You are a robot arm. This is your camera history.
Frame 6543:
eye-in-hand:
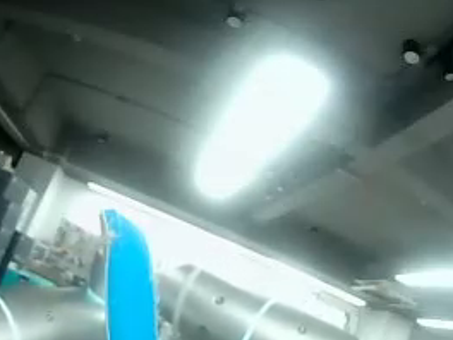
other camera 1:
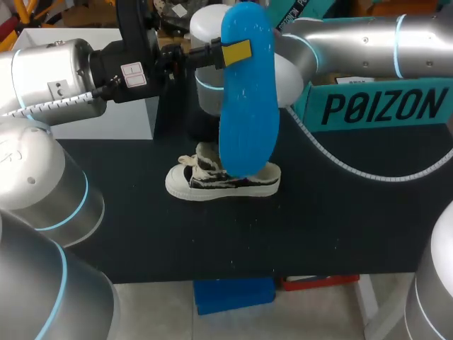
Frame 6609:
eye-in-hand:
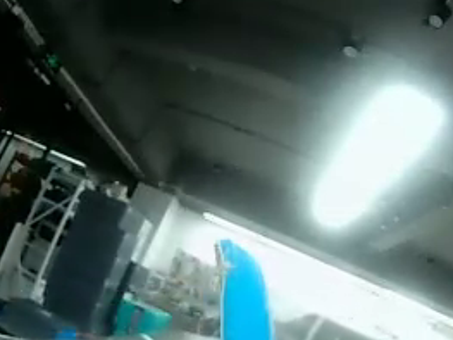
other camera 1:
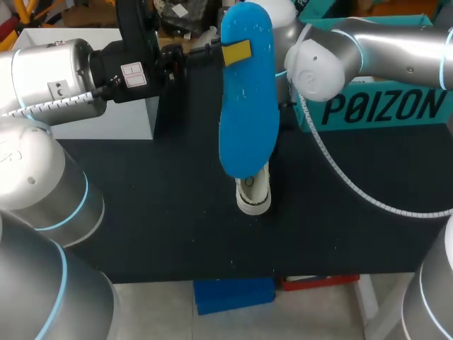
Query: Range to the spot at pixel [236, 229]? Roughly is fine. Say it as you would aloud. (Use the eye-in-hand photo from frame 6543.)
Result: five hundred seventy-six centimetres
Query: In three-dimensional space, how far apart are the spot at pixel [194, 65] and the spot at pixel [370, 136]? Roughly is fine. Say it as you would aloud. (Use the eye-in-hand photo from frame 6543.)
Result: one hundred sixty centimetres
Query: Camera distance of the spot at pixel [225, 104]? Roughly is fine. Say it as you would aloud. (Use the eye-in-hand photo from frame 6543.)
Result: three hundred fifty-four centimetres
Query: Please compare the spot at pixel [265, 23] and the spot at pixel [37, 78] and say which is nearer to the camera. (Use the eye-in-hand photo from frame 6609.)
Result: the spot at pixel [265, 23]
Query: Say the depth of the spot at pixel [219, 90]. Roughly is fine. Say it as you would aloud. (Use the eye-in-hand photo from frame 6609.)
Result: three hundred eighty-five centimetres
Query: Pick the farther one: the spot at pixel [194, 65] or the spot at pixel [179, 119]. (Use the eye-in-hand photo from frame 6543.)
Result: the spot at pixel [179, 119]
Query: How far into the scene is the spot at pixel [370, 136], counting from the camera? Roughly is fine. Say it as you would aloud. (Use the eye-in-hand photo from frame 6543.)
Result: three hundred centimetres
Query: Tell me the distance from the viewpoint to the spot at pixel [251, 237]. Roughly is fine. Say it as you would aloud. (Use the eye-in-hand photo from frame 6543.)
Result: five hundred seventy-five centimetres
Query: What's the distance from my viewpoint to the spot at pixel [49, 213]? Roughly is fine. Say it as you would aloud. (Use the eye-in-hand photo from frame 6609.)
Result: three hundred eighty-nine centimetres
